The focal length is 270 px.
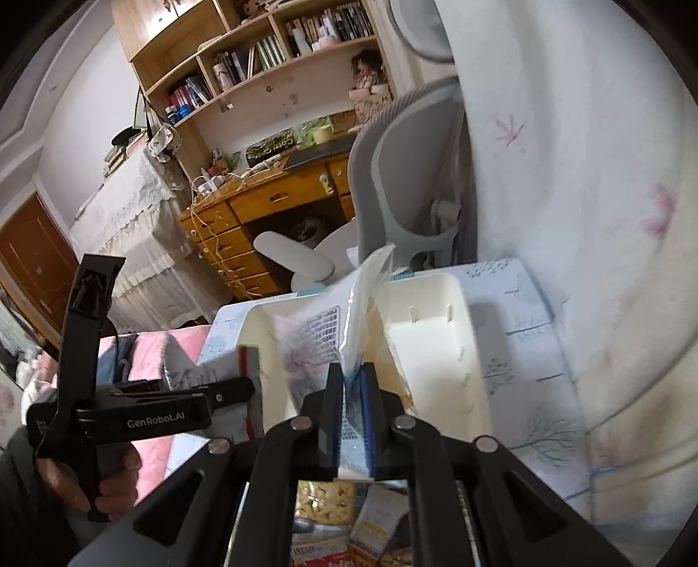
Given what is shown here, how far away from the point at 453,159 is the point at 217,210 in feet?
3.410

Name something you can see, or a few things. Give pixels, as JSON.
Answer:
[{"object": "curtain", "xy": [589, 218]}, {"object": "blue label", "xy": [349, 332]}]

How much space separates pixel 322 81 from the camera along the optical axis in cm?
106.8

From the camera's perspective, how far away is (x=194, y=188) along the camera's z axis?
1234 mm

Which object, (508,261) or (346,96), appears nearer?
(508,261)

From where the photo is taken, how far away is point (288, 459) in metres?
0.062

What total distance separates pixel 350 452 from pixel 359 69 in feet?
4.920

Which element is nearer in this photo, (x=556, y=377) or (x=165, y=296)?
(x=556, y=377)

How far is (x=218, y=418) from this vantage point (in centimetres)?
15.3

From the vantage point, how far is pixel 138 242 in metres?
1.146

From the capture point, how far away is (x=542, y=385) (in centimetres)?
27.4

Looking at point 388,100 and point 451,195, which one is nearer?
point 451,195

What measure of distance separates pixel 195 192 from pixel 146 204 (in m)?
0.305

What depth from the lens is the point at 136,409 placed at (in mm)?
96

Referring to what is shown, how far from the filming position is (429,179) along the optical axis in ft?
1.817

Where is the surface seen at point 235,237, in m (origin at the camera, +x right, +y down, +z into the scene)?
(-0.570, -0.314, 1.232)

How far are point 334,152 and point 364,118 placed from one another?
0.430 metres

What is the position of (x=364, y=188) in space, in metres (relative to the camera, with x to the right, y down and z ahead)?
(0.023, -0.165, 0.374)
